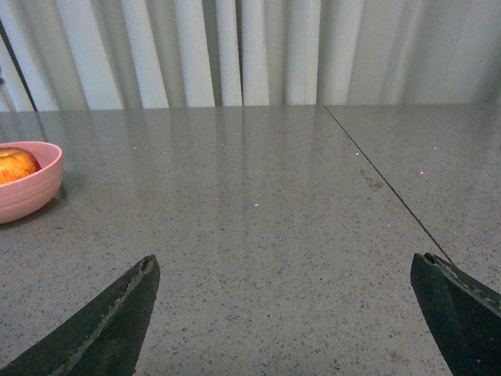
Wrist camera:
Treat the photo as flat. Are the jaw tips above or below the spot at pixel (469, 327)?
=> above
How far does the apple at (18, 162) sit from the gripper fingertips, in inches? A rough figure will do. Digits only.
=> 14
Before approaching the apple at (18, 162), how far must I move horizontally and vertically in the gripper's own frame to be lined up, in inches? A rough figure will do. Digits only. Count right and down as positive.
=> [-10, 3]
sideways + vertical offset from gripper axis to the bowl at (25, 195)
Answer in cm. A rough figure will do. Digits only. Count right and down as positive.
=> [-23, 9]
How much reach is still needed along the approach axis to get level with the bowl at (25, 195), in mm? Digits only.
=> 185
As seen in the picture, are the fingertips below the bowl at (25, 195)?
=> yes
